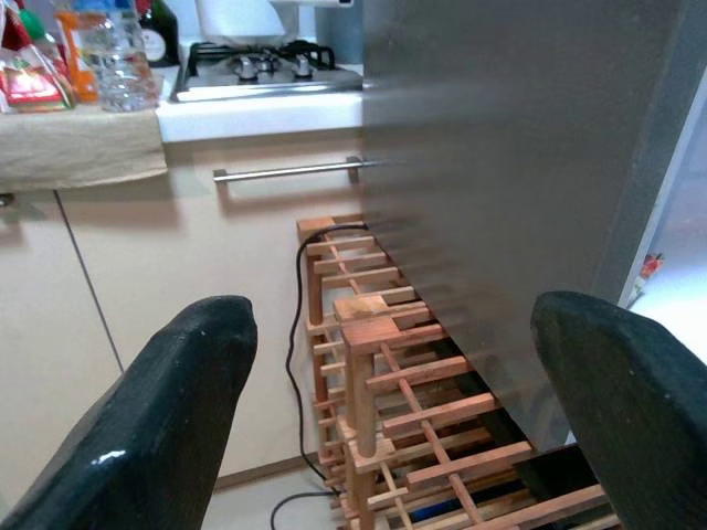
Does the spot at pixel column 669, row 434 sit beyond the 0.2 m mark from the camera? (Y/N)
N.
Looking at this photo, what's the depth of the spot at pixel column 192, row 221 (m)?
0.609 m.
what is distance of the spot at pixel column 424, row 373 to the camera
I need it in m.
0.394 m.
Between the spot at pixel column 350, row 235 and the spot at pixel column 408, row 271, which is at greater depth?
The spot at pixel column 350, row 235.
what depth is the spot at pixel column 61, row 18 at
I need it in m.
0.507 m.
Tell me if the spot at pixel column 352, row 404 is nearer to the camera than 0.8 m. (Y/N)
Y.
